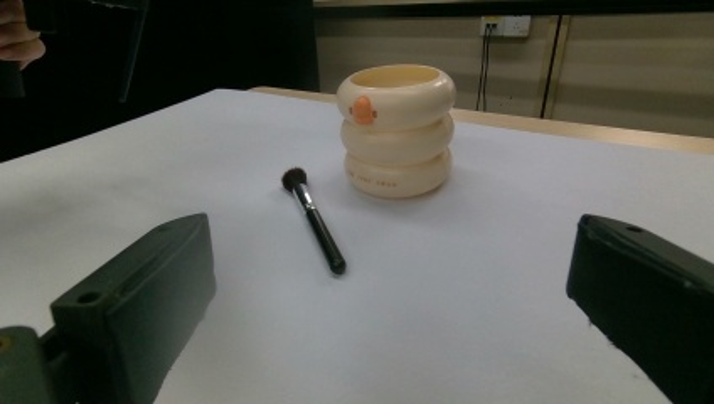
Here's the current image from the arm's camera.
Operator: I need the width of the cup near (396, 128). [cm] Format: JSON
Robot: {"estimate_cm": 9.6}
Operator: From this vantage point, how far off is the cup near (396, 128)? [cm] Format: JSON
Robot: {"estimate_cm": 29.0}
